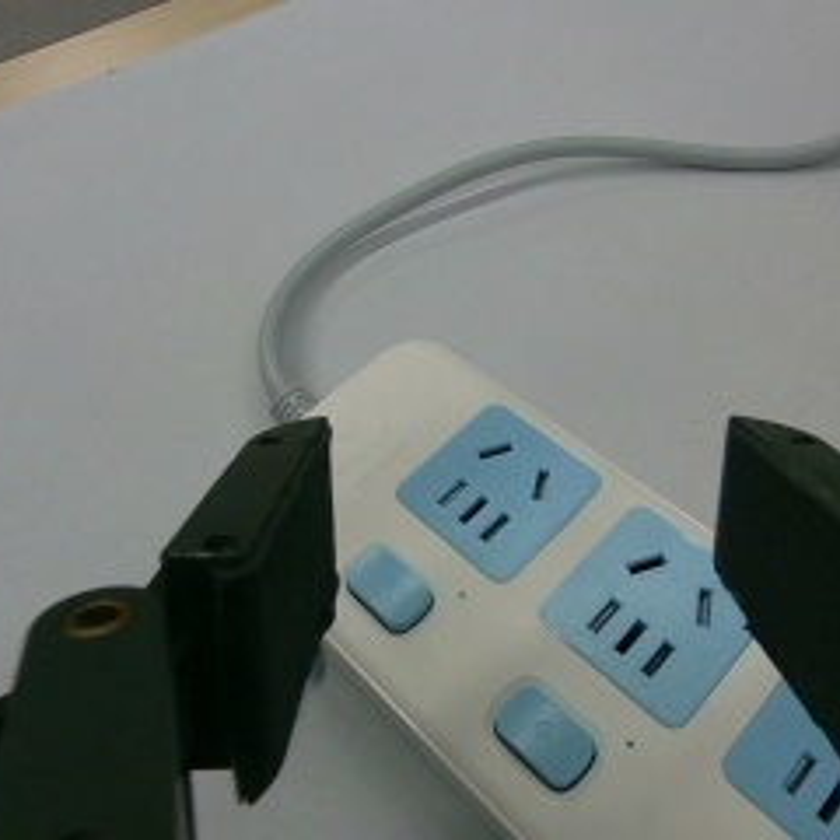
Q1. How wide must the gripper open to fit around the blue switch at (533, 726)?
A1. about 0.012 m

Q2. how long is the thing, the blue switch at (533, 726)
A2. about 0.017 m

